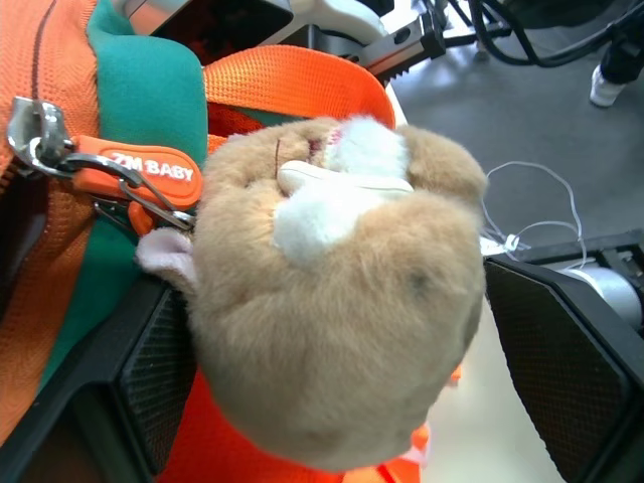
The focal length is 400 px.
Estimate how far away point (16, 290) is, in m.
0.074
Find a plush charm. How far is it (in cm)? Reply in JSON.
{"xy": [327, 272], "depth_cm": 6.4}
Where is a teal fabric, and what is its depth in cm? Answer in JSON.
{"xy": [148, 75], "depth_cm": 9.1}
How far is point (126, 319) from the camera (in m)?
0.065
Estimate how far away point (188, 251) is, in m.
0.076
